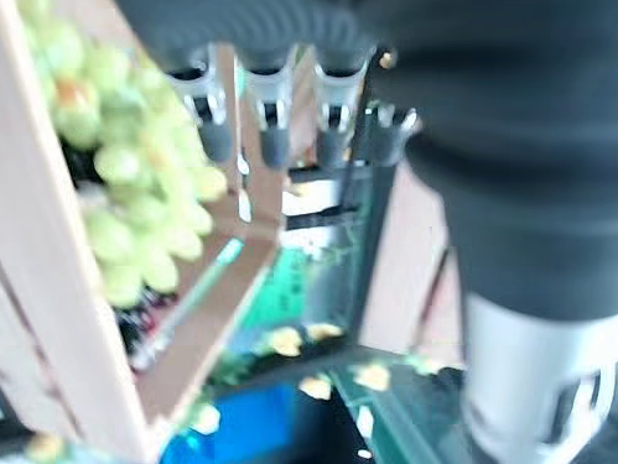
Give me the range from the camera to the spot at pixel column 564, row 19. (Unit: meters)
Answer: 0.061 m
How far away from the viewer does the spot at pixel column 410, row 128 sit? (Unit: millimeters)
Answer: 183 mm
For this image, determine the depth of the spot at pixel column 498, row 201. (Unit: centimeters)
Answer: 7.9 cm
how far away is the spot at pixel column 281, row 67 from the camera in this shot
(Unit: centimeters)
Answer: 17.8 cm
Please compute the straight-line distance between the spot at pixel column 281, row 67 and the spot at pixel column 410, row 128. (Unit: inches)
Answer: 2.5 in
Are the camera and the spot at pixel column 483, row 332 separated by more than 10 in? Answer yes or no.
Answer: no
